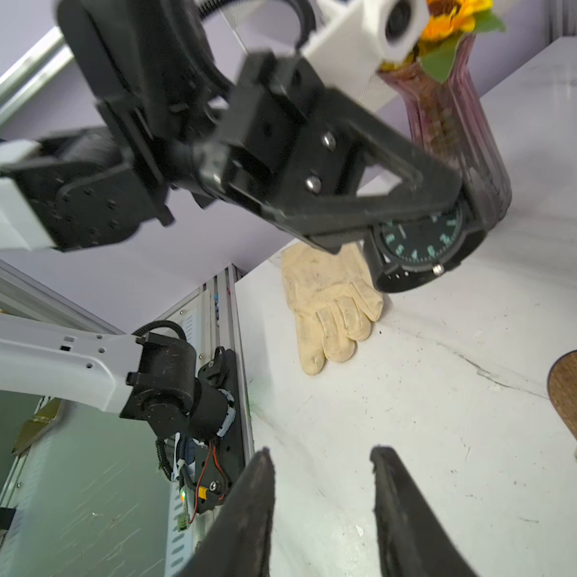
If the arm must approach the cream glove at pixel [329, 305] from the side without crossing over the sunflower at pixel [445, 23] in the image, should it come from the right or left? Left.
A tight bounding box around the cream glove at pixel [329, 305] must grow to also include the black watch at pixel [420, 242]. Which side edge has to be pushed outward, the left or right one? Right.
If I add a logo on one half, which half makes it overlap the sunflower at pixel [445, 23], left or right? Right.
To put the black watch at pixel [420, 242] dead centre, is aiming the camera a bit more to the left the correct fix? No.
